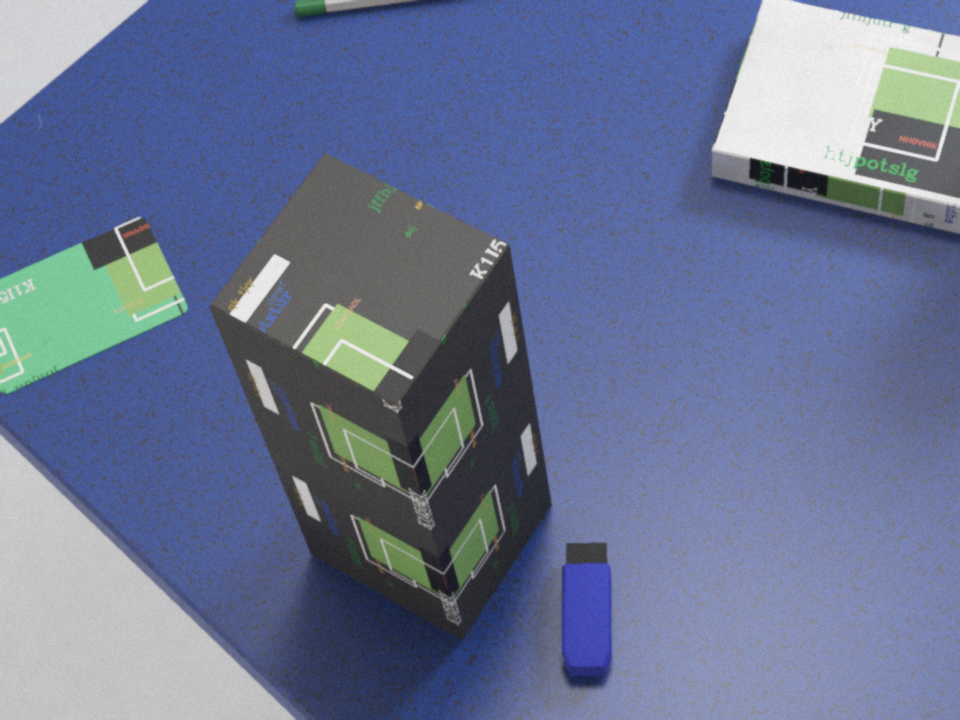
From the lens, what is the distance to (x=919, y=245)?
3.118ft

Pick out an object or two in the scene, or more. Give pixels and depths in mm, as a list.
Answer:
- card (83, 303): 975 mm
- box (391, 390): 708 mm

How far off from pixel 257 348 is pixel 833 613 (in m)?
0.272

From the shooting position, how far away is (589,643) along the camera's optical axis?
867 millimetres

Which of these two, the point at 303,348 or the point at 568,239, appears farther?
the point at 568,239

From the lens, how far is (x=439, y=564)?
0.820 m

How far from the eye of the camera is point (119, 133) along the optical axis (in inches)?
39.96

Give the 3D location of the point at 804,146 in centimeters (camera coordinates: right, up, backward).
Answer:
(13.6, 8.9, -95.3)

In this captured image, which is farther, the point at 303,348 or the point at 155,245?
the point at 155,245

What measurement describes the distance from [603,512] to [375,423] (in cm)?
19.9

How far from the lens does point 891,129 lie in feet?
3.125

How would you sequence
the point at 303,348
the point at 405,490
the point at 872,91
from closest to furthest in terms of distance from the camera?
the point at 303,348 → the point at 405,490 → the point at 872,91

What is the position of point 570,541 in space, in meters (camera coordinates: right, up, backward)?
(0.036, -0.072, -0.903)

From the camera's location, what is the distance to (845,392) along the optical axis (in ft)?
3.025

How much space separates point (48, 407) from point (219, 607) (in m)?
0.121

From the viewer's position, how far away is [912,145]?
0.948 metres

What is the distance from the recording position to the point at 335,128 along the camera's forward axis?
1.005 metres

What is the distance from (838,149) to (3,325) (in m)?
0.362
